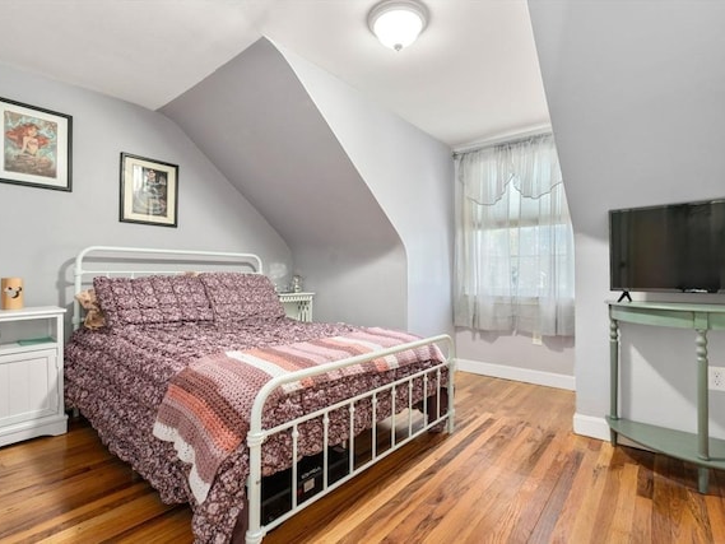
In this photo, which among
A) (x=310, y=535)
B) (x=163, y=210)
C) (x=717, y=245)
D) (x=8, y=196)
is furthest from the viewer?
(x=163, y=210)

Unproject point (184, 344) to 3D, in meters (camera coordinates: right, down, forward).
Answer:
(-0.97, 0.39, 2.11)

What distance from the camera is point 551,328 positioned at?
11.3 ft

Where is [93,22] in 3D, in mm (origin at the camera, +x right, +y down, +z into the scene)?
(-1463, -1361, 2131)

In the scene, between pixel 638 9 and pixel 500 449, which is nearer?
pixel 638 9

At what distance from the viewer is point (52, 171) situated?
2747 mm

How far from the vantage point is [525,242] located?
3.59 metres

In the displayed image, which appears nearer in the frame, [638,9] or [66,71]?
[638,9]

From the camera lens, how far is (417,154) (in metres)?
3.62

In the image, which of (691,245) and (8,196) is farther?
(8,196)

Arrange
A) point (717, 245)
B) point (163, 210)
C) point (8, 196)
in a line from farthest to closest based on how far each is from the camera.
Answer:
point (163, 210), point (8, 196), point (717, 245)

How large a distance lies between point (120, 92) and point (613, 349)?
384 centimetres

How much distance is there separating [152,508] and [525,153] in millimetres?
3700

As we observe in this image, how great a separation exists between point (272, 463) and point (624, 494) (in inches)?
63.6

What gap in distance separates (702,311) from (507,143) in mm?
2375

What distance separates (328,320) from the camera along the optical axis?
4069 millimetres

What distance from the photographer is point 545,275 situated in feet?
11.4

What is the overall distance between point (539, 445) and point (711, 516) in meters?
0.80

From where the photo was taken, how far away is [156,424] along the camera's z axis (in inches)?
63.5

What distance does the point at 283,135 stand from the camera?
9.90 feet

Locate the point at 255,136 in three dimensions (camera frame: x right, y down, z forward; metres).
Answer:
(-0.86, -1.09, 3.14)

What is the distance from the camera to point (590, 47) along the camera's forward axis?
173 centimetres

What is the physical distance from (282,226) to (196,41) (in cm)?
198
